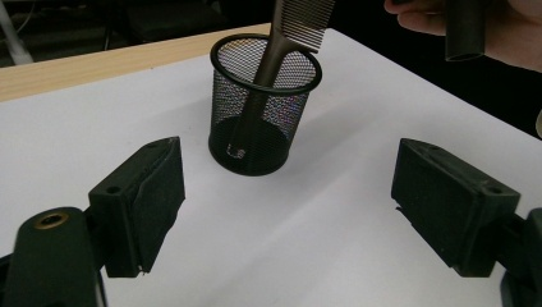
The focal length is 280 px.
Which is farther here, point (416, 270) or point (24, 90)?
point (24, 90)

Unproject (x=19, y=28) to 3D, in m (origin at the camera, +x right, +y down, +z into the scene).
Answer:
(-1.253, -0.624, 1.378)

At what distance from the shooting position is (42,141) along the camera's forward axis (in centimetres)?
24.4

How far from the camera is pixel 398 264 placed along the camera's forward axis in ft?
0.76

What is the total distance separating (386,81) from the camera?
456 millimetres

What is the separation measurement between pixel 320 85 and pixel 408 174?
331 mm

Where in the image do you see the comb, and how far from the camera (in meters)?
[301,21], 0.238 meters

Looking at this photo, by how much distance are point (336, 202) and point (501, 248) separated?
0.19m

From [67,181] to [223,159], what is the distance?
127 mm

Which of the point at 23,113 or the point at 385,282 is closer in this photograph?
the point at 385,282

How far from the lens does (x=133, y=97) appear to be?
30.9 centimetres

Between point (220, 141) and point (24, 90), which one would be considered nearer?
point (220, 141)

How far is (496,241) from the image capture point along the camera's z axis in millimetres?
71

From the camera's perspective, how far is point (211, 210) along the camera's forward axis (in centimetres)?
23.1

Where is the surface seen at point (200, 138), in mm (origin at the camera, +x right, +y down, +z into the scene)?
(-73, -15, 285)

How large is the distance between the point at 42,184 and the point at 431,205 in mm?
264

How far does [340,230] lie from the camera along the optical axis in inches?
9.52

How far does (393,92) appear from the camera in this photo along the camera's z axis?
1.427 ft

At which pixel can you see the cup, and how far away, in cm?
(260, 108), 20.9 cm
